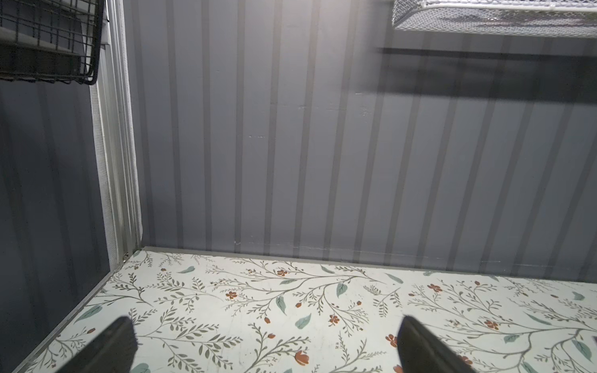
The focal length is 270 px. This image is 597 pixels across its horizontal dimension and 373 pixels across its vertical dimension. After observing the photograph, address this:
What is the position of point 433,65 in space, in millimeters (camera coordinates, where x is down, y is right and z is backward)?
(-172, 200, -429)

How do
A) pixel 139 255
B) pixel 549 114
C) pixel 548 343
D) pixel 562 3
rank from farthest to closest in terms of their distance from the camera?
pixel 549 114
pixel 139 255
pixel 548 343
pixel 562 3

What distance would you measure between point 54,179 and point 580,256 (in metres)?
0.848

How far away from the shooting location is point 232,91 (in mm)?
421

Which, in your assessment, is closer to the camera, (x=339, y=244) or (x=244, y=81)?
(x=244, y=81)

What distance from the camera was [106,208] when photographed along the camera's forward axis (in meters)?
0.425

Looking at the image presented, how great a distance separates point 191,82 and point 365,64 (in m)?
0.275

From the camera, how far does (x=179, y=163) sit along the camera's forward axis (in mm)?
452

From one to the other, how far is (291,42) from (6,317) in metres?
0.482

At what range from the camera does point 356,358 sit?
1.029 feet

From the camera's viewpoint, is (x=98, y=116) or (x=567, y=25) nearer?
(x=567, y=25)

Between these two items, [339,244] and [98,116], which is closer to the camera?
[98,116]

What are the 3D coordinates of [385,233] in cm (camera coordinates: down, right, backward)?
(7.9, 15.1, -51.0)

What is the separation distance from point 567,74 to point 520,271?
12.36 inches

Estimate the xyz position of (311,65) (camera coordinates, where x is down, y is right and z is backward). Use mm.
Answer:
(-176, 18, -417)

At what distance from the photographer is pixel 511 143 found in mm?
472

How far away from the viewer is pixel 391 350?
1.087 ft

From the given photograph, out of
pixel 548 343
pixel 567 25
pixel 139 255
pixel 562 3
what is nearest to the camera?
pixel 562 3

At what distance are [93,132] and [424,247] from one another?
0.594 metres

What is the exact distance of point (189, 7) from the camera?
1.254 feet

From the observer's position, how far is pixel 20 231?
27.6 centimetres

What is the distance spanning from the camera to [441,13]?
0.313 meters

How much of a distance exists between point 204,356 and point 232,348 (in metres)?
0.031
